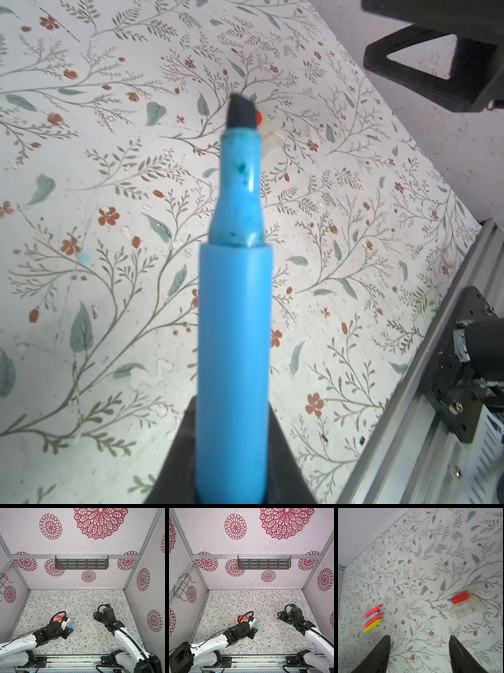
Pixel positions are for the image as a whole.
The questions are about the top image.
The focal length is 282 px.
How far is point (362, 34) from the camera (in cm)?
55.2
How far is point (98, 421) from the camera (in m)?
0.179
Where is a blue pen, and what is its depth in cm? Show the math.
Position in the image: (233, 332)
Edge pixels: (199, 298), (272, 300)
Size in pixels = √((272 − 199)² + (300 − 298)²) = 73 px
Actual size ≈ 1.4 cm
Distance from the camera = focal length × actual size ÷ size in pixels = 282 × 1.4 ÷ 73 = 5.4 cm
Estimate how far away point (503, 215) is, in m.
0.512
